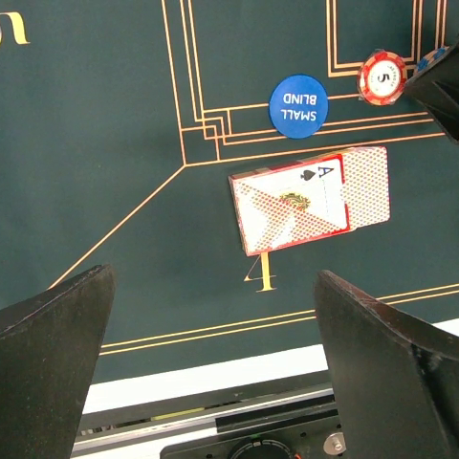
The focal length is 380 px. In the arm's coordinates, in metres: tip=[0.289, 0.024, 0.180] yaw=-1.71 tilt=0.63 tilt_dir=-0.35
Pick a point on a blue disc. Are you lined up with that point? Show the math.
Blue disc: pixel (299, 100)
Going straight down, the gripper lands at: (191, 199)
Gap right in the image ≈ 0.087 m
Gap up in the image ≈ 0.079 m
Image right, in the arm's axes = (cos(yaw), sin(yaw)) = (cos(-1.71), sin(-1.71)) = (-0.139, -0.990)
Image up, in the arm's axes = (-sin(yaw), cos(yaw)) = (0.990, -0.139)
Move = gap right × image right + gap up × image up = 0.087 × (-0.139, -0.990) + 0.079 × (0.990, -0.139) = (0.066, -0.097) m
New position = tip + move = (0.289, 0.024) + (0.066, -0.097) = (0.355, -0.073) m
Distance to move = √(0.066² + (-0.097)²) = 0.117 m
Lined up (within 0.02 m)? 0.117 ≥ 0.02, so no
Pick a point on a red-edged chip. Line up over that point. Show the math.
Red-edged chip: pixel (382, 74)
Going straight down, the gripper lands at: (191, 199)
Gap right in the image ≈ 0.154 m
Gap up in the image ≈ 0.099 m
Image right, in the arm's axes = (cos(yaw), sin(yaw)) = (cos(-1.71), sin(-1.71)) = (-0.139, -0.990)
Image up, in the arm's axes = (-sin(yaw), cos(yaw)) = (0.990, -0.139)
Move = gap right × image right + gap up × image up = 0.154 × (-0.139, -0.990) + 0.099 × (0.990, -0.139) = (0.077, -0.166) m
New position = tip + move = (0.289, 0.024) + (0.077, -0.166) = (0.366, -0.142) m
Distance to move = √(0.077² + (-0.166)²) = 0.183 m
Lined up before moving (within 0.02 m)? 0.183 ≥ 0.02, so no
